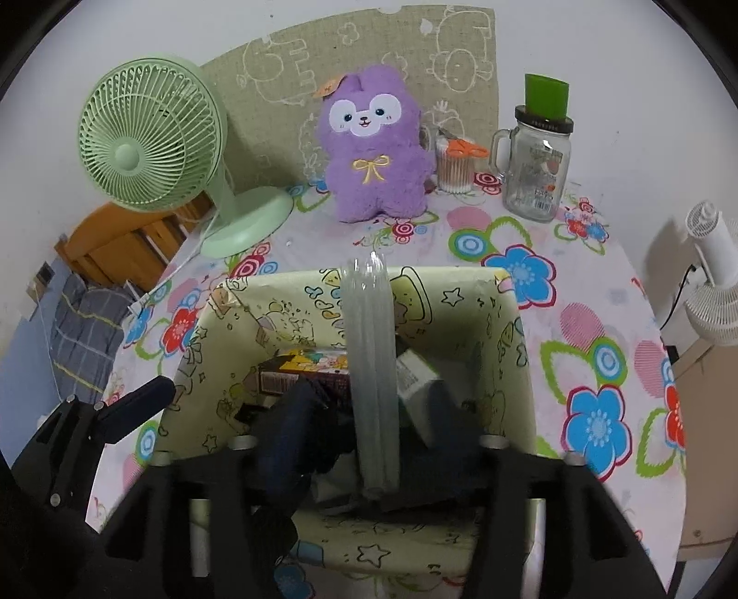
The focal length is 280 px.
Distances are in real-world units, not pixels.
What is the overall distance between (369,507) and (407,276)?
140mm

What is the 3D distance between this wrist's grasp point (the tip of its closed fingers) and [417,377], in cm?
2.5

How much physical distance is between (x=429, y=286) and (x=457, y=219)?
0.695 feet

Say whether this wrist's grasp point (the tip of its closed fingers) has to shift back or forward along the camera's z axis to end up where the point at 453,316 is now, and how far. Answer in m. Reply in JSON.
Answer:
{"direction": "forward", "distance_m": 0.048}

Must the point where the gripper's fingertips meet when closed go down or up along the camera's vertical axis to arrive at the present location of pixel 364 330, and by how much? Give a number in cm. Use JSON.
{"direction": "up", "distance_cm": 3.1}

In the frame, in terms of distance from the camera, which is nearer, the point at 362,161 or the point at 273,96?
the point at 362,161

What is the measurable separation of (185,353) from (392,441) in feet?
0.440

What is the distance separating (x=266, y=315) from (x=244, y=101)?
1.281ft

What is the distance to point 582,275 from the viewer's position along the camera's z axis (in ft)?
0.804

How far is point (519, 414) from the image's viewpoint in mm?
105

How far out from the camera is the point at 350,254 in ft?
1.061

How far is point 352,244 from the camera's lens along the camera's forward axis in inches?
13.15

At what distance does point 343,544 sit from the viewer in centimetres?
9.1

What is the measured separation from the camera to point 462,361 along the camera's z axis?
0.209 metres

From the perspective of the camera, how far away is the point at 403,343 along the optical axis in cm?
16.3

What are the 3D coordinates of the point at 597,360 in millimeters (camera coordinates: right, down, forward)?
(207, 40, 191)

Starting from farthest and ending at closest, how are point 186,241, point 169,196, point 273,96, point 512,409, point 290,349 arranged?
point 186,241, point 273,96, point 169,196, point 290,349, point 512,409

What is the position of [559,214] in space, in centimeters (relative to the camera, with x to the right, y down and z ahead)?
(26.5, -13.9, 30.8)

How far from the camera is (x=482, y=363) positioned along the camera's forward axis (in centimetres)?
16.7

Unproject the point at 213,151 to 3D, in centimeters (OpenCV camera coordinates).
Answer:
(-17.0, -18.2, 24.4)

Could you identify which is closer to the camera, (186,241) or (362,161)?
(362,161)

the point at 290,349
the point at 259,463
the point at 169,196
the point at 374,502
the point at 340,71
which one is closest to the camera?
the point at 259,463

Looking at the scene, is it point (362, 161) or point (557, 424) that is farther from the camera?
point (362, 161)

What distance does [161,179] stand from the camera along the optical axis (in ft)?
0.754

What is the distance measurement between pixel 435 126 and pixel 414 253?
0.224 metres

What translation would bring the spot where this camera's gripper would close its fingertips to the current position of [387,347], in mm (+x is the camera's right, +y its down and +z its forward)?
(7, -24, -17)

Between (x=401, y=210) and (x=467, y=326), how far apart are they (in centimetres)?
20.5
